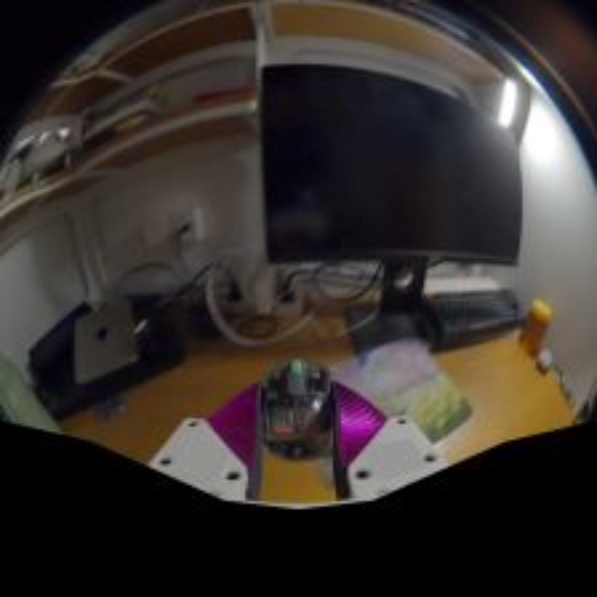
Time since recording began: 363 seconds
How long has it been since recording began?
363 seconds
Estimate the distance that separates the wooden desk at (161, 401) and the point at (475, 315). Roughly is fine. Reply in plain English.
About 653 millimeters.
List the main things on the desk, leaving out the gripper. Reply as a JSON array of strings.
["monitor", "keyboard", "computer mouse", "mouse pad", "orange bottle", "silver device", "cables"]
Quick one: depth of the wooden desk at (161, 401)? Roughly is fine. Reply in plain English.
It's 319 millimeters away.
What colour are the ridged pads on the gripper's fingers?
Purple
Say the depth of the point at (475, 315). Roughly is fine. Reply in plain English.
Somewhere near 408 millimeters.
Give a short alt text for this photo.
Gripper at a mouse on a cluttered desk
